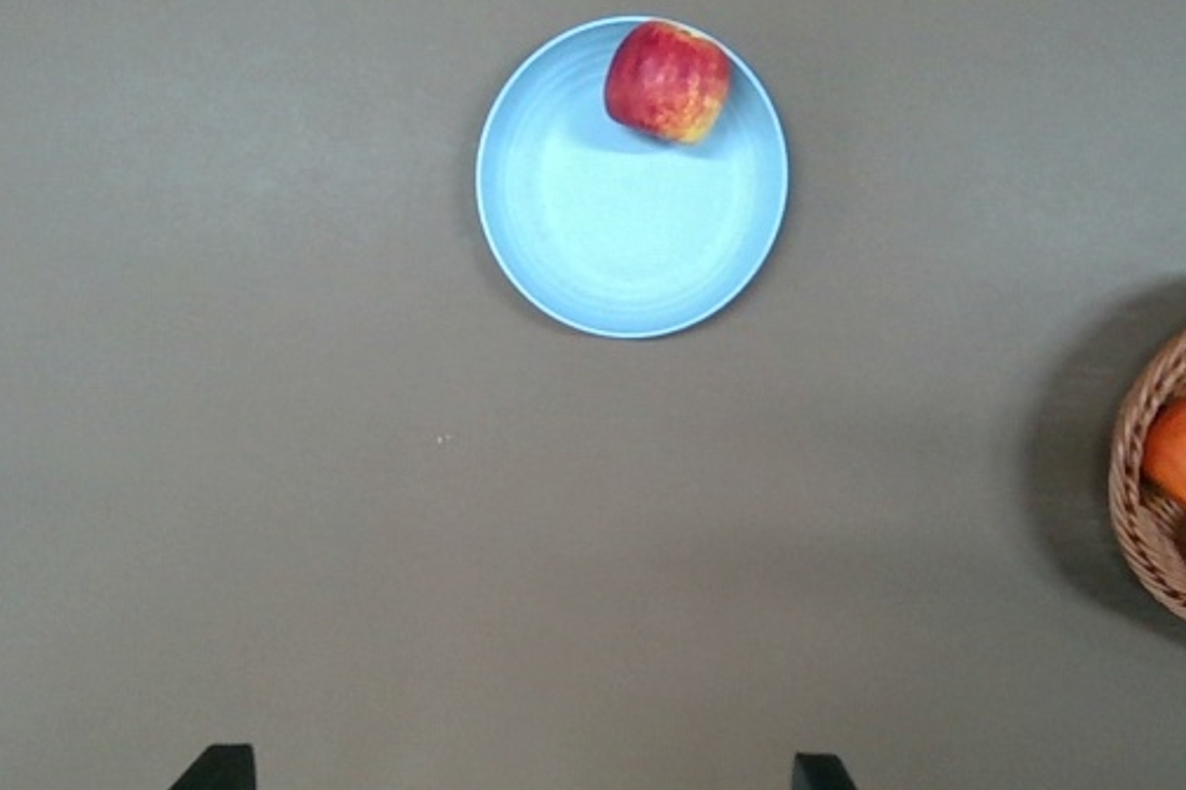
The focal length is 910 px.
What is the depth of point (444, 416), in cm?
64.3
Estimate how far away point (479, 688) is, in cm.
68.8
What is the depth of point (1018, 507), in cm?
64.5
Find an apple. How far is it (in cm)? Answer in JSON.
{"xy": [666, 78], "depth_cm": 52.0}
